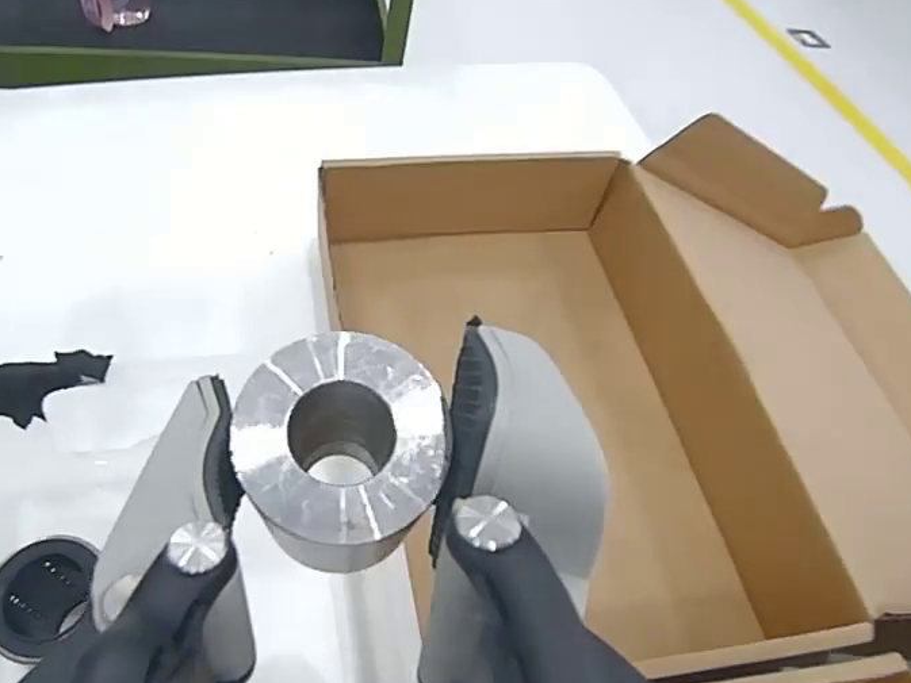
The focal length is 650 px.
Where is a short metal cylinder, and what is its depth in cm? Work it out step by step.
Position in the image: (341, 419)
Edge pixels: (280, 350), (406, 532)
Size in pixels = sqrt((406 - 280)^2 + (532 - 350)^2) = 221 px
True size ≈ 3.9 cm
Distance from the camera = focal length * true size / size in pixels = 650 * 3.9 / 221 = 11.5 cm
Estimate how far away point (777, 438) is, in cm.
31.5
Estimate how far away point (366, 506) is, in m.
0.107
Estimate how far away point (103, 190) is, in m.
0.484
